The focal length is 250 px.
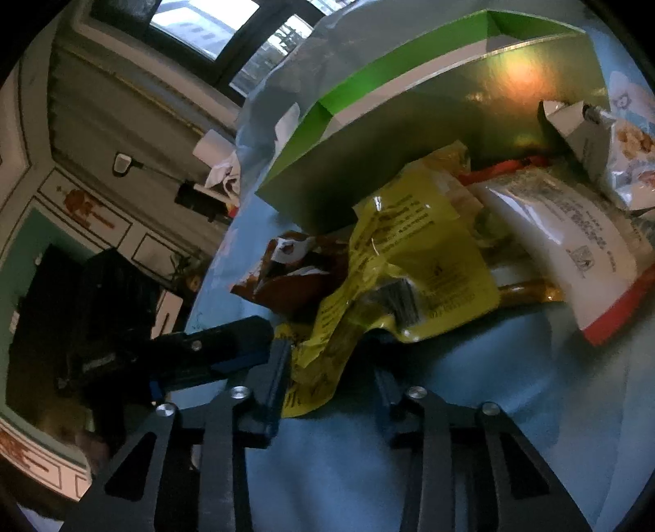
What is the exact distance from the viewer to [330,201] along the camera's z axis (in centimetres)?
18.0

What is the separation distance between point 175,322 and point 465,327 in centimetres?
220.8

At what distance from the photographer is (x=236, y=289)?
7.26 inches

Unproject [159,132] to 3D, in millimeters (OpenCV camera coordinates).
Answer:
(-978, -864, 1051)

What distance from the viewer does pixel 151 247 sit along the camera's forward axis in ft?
6.469

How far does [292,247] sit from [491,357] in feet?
0.399

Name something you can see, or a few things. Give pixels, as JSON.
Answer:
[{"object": "pale blue snack bag", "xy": [631, 139]}]

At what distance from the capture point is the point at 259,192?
0.188 meters

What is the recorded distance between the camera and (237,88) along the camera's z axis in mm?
1054

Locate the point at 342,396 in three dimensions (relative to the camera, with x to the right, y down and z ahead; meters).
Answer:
(0.008, 0.059, 0.117)

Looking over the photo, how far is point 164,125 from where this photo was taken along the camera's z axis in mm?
1009

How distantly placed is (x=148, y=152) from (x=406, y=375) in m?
1.837

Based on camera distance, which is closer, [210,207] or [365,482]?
[365,482]

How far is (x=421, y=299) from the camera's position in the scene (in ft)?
0.308

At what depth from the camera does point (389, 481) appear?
76mm

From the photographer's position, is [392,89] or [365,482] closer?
[365,482]

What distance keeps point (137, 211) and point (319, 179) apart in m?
2.427

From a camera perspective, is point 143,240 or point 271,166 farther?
point 143,240
